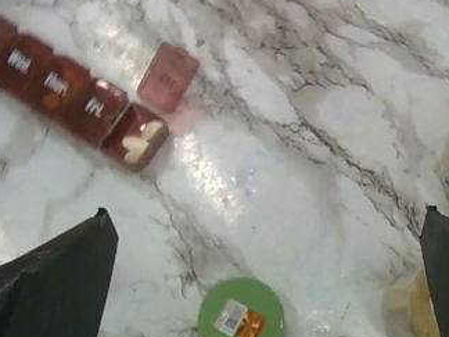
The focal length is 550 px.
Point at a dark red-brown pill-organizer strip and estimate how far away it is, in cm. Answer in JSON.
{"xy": [14, 60], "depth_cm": 33.6}
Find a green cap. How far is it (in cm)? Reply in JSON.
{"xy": [243, 312], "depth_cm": 30.7}
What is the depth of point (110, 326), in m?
0.316
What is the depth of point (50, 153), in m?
0.344
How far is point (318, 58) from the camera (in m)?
0.378
